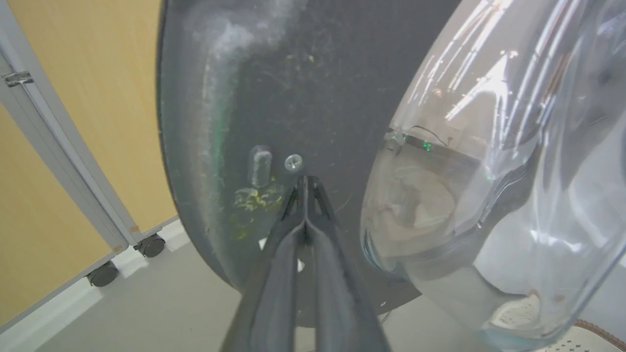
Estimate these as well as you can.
What's the distance from my viewpoint to the spot at (450,328)?
Answer: I'd estimate 20.4in.
